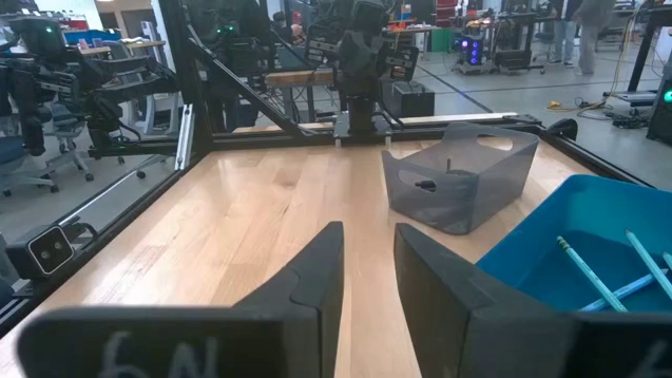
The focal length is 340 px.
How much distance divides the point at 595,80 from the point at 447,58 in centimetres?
187.6

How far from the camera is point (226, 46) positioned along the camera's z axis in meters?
1.819

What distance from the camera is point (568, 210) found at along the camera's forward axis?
0.405 m

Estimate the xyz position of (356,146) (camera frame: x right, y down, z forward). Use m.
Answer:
(0.043, -0.091, 0.729)

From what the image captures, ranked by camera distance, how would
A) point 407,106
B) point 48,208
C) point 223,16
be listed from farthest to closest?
point 48,208, point 407,106, point 223,16

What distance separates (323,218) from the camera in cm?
47.8

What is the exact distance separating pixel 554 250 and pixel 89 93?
35.35 inches

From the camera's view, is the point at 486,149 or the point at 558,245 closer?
the point at 558,245

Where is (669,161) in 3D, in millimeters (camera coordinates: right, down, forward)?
(2322, -195, 2366)

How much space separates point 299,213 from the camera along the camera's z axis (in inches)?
19.44

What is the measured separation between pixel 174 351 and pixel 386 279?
1.128 ft

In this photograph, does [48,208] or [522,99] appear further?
[522,99]

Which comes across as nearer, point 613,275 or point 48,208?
point 613,275

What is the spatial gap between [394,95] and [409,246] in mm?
2334

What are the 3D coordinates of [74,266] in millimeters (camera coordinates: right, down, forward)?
(-310, 92, 401)

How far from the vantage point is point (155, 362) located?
1.43 inches

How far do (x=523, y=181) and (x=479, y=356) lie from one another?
0.501m

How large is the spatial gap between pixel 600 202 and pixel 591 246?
0.168ft

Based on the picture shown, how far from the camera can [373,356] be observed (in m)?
0.282

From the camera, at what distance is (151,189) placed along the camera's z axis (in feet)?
1.902

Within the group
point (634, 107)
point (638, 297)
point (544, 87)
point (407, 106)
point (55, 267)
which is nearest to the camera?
point (638, 297)

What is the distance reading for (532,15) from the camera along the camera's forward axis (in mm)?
4438

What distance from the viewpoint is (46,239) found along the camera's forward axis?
0.381 metres
